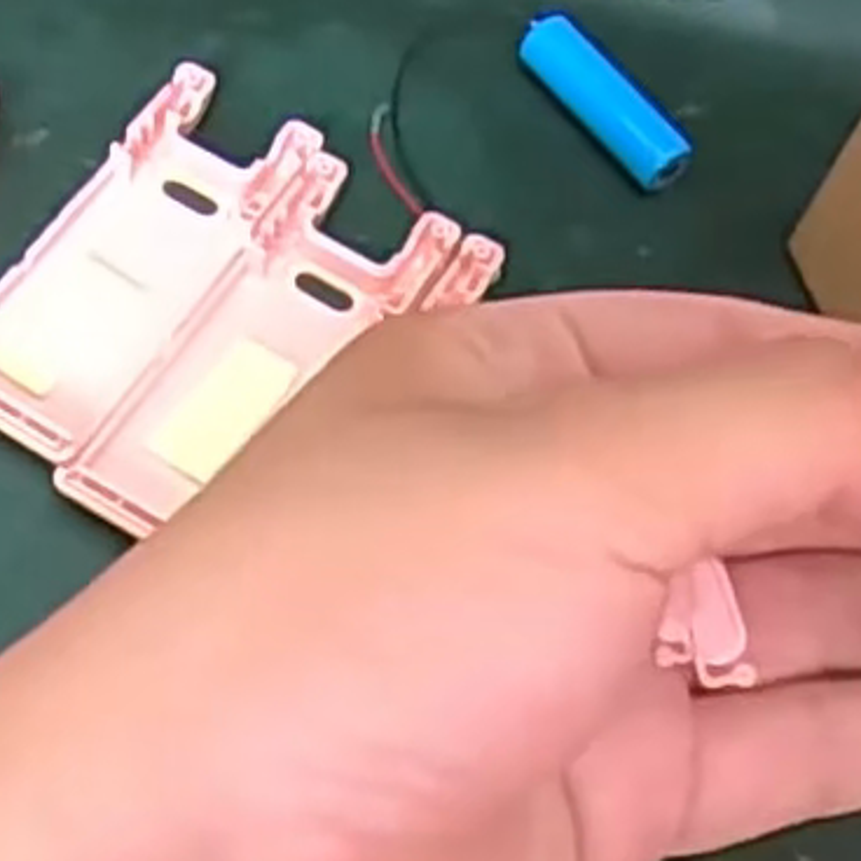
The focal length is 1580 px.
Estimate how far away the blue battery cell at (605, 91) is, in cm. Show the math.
Endpoints: (528, 22), (678, 176)
Physical span ~ 5.1 cm
Span in the image = sqrt((678 - 528)**2 + (176 - 22)**2) = 215 px
Distance = focal length * physical span / span in the image = 1580 * 5.1 / 215 = 37.5 cm
